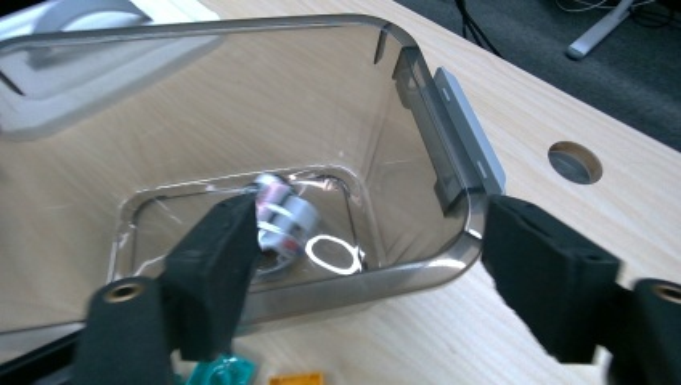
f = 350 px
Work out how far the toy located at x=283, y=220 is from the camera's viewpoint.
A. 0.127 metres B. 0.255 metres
B
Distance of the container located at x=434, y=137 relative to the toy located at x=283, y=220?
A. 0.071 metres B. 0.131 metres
B
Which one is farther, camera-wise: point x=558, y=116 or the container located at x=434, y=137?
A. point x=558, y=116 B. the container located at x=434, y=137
A
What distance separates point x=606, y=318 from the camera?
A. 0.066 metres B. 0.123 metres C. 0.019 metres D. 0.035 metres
A
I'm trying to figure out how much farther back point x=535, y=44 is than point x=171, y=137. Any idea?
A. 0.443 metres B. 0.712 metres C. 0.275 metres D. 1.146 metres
D
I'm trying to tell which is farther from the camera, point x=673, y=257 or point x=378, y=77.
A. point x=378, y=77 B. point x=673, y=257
B
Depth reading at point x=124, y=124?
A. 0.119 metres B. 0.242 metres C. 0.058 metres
B
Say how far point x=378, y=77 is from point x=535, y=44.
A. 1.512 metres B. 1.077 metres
A
